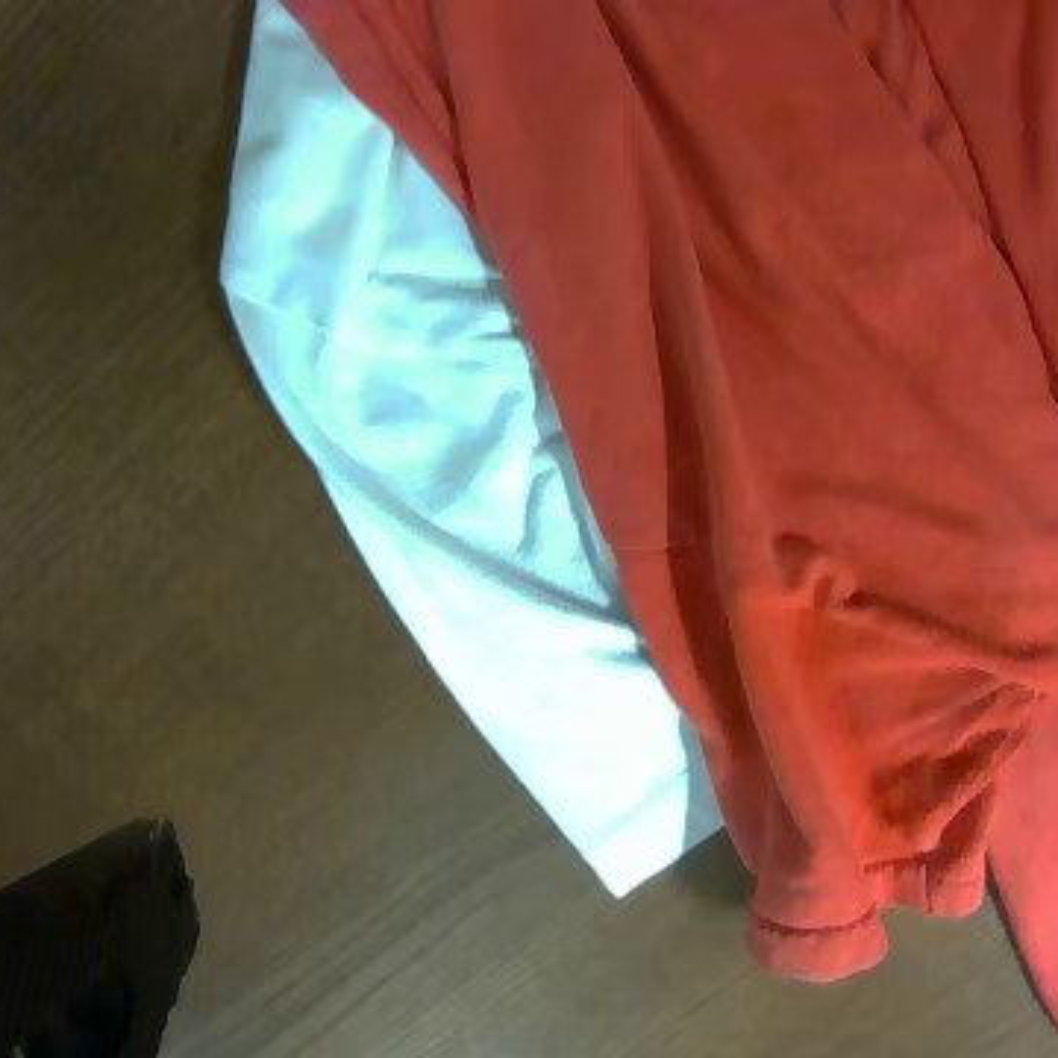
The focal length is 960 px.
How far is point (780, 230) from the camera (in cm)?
25.0
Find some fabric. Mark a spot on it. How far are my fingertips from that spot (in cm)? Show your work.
Where the fingertips would meet: at (630, 876), depth ≈ 9.5 cm
Fabric: at (383, 342), depth ≈ 26.2 cm
Forward = object depth - fingertip depth = 26.2 - 9.5 = 16.7 cm
Right of the fingertips ≈ -6.8 cm
Down from the fingertips ≈ -8.5 cm
Total distance = √(forward² + right² + down²) = √(16.7² + (-6.8)² + (-8.5)²) = 19.9 cm
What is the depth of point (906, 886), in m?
0.29
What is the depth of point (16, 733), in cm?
30.0
